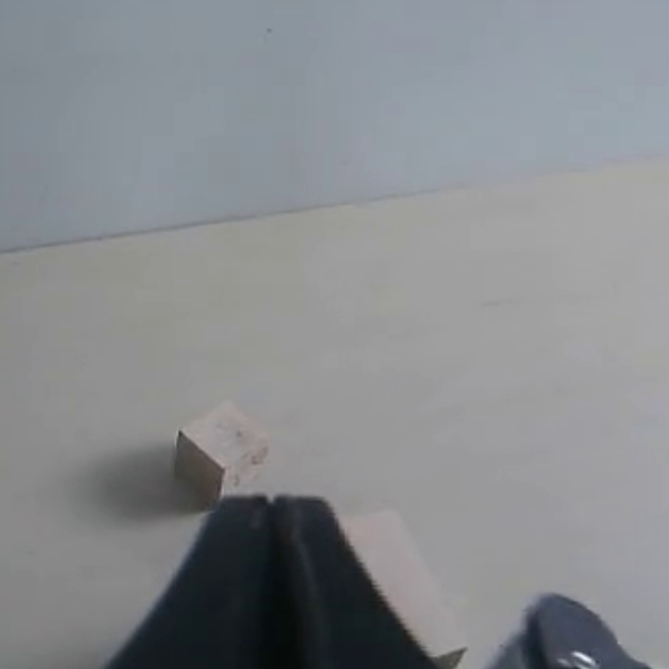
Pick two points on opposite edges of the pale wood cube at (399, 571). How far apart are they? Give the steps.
Physical size: about 8.4 cm
Endpoints: (363, 513), (458, 664)
Size in the image = sqrt((458 - 363)^2 + (664 - 513)^2) = 178 px
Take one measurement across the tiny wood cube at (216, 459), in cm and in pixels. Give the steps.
Physical size: about 5.9 cm
Endpoints: (180, 481), (263, 433)
Size in the image = sqrt((263 - 180)^2 + (481 - 433)^2) = 96 px
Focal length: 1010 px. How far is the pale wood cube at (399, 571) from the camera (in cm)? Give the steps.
Depth = focal length * physical size / size in the image = 1010 * 8.4 / 178 = 47.7 cm
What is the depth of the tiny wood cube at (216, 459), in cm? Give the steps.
Depth = focal length * physical size / size in the image = 1010 * 5.9 / 96 = 62.1 cm
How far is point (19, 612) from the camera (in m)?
0.534
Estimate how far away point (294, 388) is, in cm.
68.6
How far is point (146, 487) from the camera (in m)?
0.606
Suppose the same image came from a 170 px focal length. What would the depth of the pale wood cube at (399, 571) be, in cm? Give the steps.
Depth = focal length * physical size / size in the image = 170 * 8.4 / 178 = 8.0 cm
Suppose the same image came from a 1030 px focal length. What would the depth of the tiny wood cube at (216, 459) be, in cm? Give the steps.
Depth = focal length * physical size / size in the image = 1030 * 5.9 / 96 = 63.3 cm
